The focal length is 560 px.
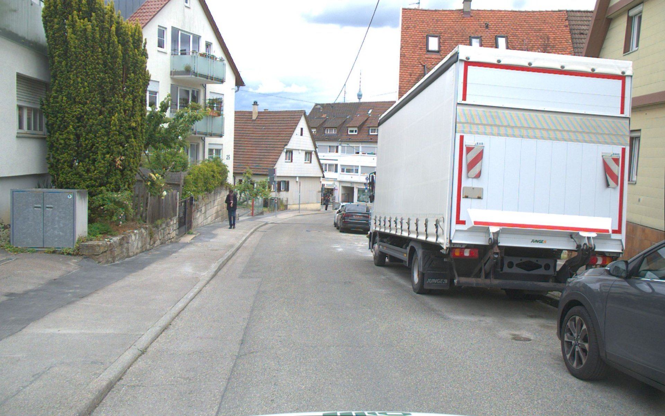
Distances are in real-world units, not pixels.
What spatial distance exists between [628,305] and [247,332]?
13.4 feet

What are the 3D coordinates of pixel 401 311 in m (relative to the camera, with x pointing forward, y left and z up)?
(8.06, -0.92, -1.47)

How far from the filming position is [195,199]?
929 inches

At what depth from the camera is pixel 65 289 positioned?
327 inches

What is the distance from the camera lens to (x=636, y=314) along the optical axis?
14.7 ft

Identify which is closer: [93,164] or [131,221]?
[93,164]

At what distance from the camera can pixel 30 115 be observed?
40.6 feet

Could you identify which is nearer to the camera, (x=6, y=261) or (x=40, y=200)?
(x=6, y=261)

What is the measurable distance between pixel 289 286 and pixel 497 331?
168 inches

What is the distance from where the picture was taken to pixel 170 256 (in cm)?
1364

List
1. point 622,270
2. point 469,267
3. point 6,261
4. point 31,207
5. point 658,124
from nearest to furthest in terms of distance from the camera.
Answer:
point 622,270
point 469,267
point 6,261
point 31,207
point 658,124

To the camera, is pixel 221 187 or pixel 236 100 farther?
pixel 236 100

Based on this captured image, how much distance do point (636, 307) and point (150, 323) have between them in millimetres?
5096

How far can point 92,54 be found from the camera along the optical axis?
11.9 m

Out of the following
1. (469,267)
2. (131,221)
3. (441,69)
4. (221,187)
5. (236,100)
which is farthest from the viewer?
(236,100)

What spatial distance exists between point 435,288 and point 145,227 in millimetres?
8175

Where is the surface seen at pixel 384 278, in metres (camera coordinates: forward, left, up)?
(11.68, -0.97, -1.46)

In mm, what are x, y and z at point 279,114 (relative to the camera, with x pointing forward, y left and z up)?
(60477, 6315, 9246)

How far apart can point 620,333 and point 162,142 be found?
13.0 meters

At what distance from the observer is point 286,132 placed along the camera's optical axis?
192 ft

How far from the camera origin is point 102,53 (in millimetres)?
11923

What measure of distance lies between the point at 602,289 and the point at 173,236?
1461cm

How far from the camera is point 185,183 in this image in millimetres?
22354
